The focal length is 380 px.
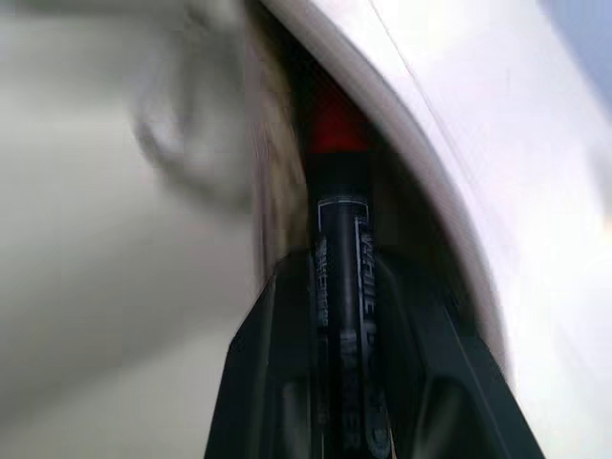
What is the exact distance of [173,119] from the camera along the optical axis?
6.97 inches

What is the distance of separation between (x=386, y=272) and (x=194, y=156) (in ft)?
0.41

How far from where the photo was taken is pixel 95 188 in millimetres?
150

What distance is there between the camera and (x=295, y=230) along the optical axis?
0.10 meters

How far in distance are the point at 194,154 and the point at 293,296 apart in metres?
0.12

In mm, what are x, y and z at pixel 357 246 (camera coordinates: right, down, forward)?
(13, 4, 89)

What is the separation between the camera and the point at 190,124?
0.593 feet

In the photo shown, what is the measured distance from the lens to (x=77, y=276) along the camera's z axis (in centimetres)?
13.8

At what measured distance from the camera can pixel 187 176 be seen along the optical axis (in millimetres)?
172

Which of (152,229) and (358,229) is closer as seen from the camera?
(358,229)

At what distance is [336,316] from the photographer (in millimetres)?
82

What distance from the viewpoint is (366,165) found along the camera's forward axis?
99 mm

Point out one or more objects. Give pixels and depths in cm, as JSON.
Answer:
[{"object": "red marker", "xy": [340, 287], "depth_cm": 8.5}]

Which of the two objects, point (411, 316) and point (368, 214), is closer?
point (411, 316)

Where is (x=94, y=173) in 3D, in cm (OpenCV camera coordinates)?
(-8.4, -2.3, 15.2)

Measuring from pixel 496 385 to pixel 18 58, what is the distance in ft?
0.64

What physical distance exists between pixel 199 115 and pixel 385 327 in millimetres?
147
